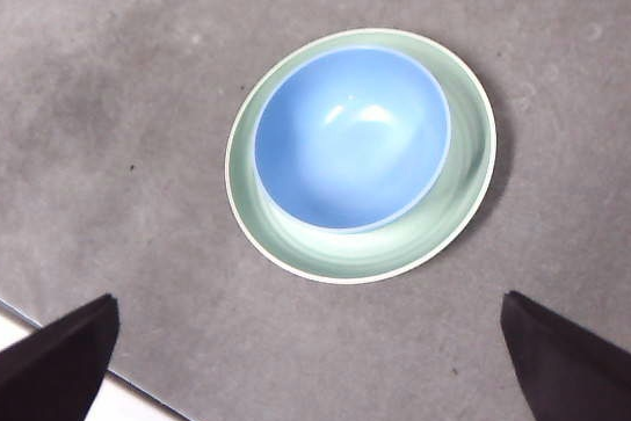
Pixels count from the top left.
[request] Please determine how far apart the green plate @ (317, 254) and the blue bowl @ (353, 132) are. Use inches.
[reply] 3.9in
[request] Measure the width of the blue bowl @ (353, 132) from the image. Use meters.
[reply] 0.135m
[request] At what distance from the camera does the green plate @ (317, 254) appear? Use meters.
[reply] 0.383m
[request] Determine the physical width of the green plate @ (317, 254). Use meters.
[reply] 0.199m
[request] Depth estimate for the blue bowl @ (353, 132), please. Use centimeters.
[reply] 41.0cm
